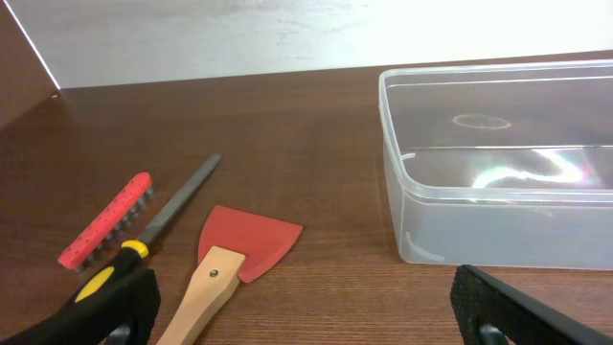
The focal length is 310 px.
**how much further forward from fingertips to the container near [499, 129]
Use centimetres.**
About 27.1 centimetres.

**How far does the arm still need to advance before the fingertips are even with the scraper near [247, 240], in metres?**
About 0.163 metres.

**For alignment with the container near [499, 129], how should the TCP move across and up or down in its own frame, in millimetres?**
Right: 220 millimetres and down: 39 millimetres.

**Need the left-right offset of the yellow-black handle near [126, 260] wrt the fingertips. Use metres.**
Left: 0.159 metres.

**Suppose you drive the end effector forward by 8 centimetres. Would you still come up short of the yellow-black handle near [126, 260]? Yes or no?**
Yes.

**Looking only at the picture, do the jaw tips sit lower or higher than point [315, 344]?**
Higher.

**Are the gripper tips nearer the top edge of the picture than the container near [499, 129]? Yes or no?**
No.

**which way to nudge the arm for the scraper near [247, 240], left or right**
Left.

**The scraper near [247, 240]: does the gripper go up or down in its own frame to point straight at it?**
Down.

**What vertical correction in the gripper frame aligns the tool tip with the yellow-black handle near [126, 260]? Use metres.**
Down: 0.115 metres.

